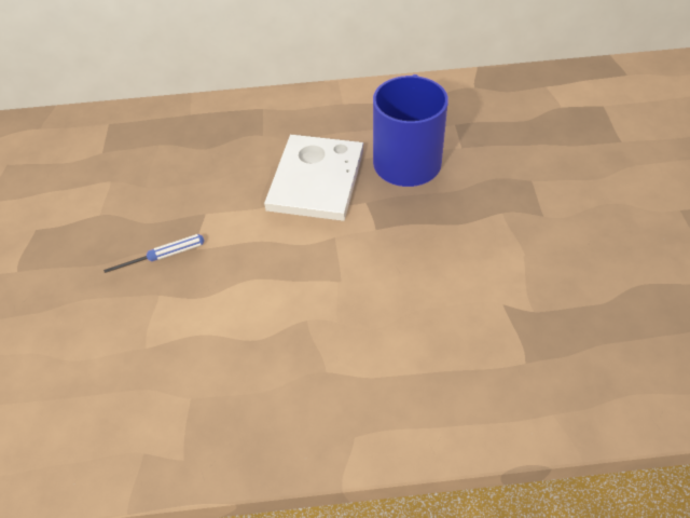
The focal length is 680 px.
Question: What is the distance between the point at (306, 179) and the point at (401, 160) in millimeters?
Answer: 112

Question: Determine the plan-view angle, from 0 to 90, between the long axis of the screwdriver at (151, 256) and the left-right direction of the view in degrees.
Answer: 23

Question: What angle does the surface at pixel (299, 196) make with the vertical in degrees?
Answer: 90

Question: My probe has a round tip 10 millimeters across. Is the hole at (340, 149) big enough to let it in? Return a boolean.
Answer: true

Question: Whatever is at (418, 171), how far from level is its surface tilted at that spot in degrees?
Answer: 90

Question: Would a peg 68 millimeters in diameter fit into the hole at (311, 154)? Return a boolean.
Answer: false

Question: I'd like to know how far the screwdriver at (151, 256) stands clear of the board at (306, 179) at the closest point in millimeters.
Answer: 78

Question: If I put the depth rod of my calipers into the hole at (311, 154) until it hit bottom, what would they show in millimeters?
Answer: 10

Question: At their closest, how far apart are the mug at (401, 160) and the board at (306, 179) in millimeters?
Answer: 15

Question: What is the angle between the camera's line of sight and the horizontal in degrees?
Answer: 51

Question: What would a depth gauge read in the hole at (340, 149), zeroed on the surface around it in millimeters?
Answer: 6

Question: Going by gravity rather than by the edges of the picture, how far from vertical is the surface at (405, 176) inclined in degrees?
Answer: 0

